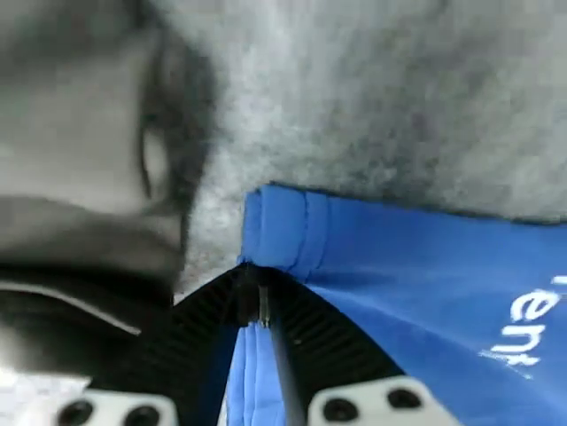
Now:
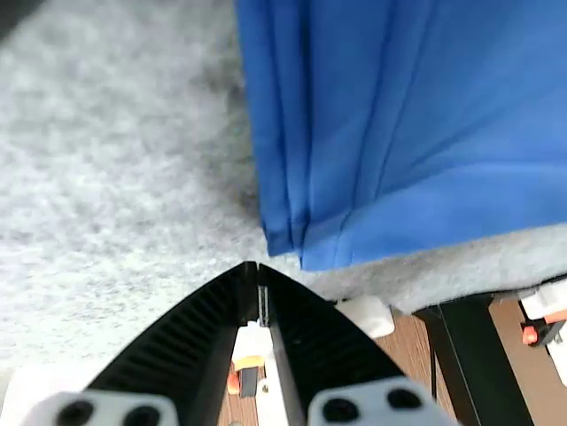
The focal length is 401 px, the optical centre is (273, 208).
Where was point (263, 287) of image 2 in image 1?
on the gripper
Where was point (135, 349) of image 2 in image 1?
on the gripper
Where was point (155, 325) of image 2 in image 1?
on the gripper
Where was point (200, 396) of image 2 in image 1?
on the gripper
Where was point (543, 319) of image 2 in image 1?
out of view
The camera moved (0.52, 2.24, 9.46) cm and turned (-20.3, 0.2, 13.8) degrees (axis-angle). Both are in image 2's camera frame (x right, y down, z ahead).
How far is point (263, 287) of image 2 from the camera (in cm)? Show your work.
Match in image 1: it moves with the camera, so can't triangulate
Depth ~ 12.3 cm
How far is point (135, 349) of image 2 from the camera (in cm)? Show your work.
Match in image 1: it moves with the camera, so can't triangulate
Depth ~ 9.0 cm
